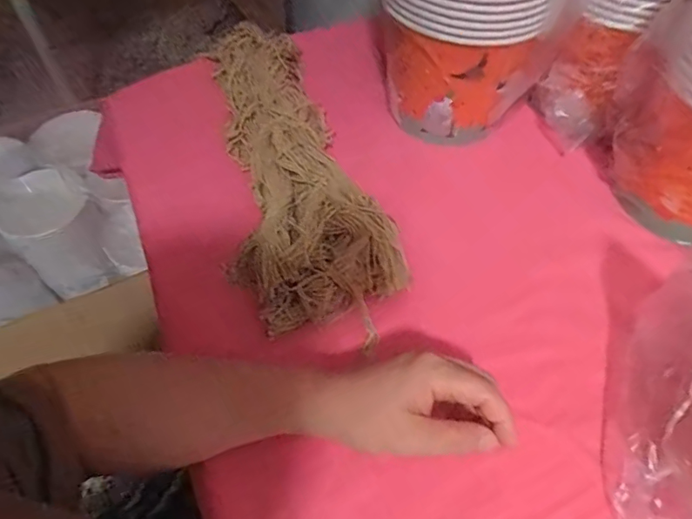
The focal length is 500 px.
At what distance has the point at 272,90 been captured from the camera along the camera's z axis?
1.697ft

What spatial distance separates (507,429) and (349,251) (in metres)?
0.179

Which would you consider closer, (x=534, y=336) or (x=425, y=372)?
(x=425, y=372)

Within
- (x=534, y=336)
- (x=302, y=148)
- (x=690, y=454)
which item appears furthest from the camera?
(x=302, y=148)

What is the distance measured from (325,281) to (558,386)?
0.200 m

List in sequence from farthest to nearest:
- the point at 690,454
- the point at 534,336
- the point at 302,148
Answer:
1. the point at 302,148
2. the point at 534,336
3. the point at 690,454

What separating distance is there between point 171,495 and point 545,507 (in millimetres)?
378

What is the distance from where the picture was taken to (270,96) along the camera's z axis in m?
0.519

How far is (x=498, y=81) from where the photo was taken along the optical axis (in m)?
0.485

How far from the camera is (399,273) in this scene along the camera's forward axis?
0.427 meters

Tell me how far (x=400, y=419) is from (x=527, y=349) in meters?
0.164

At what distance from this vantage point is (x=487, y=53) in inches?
17.83

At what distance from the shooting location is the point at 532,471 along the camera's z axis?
1.163 ft

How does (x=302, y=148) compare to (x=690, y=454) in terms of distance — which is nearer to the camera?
(x=690, y=454)

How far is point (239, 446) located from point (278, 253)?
0.146 m

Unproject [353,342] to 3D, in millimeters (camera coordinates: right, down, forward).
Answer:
(6, 68, 409)

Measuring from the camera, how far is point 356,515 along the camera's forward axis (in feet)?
1.063

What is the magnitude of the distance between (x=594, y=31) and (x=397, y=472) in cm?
41.1

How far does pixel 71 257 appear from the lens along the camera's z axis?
3.025 ft

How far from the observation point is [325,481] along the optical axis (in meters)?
0.328

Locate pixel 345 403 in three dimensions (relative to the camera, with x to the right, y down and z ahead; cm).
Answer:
(-0.1, 8.9, 30.8)

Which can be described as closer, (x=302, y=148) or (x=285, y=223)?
(x=285, y=223)

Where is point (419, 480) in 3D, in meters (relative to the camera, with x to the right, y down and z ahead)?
(0.051, 0.152, 0.343)
